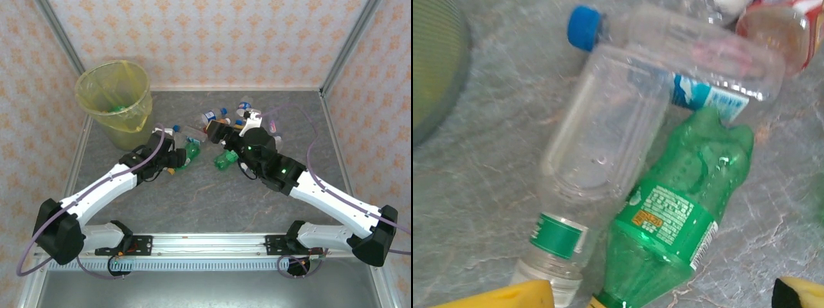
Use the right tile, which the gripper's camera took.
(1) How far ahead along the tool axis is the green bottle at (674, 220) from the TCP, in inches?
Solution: 2.9 in
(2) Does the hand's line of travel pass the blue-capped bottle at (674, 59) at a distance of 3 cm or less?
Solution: no
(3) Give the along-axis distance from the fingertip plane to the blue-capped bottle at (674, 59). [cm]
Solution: 16.0 cm
